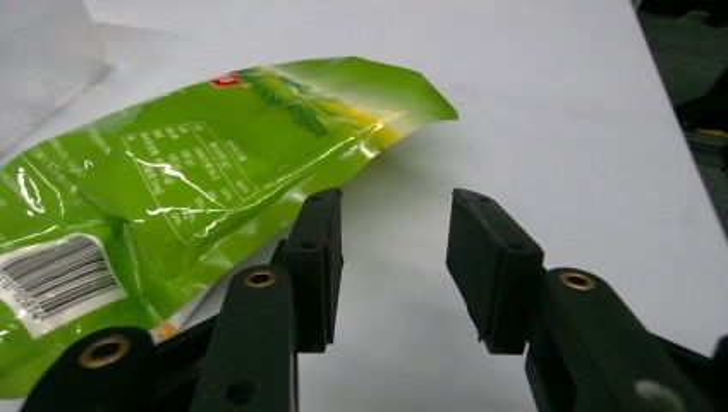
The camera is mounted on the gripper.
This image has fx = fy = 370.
* **the surface at (43,328) depth:** 13.1cm
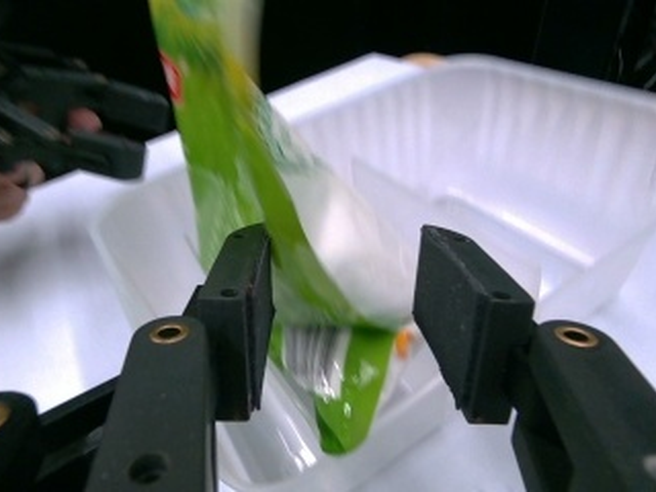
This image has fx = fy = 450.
* **the surface at (423,33) depth:** 136.2cm
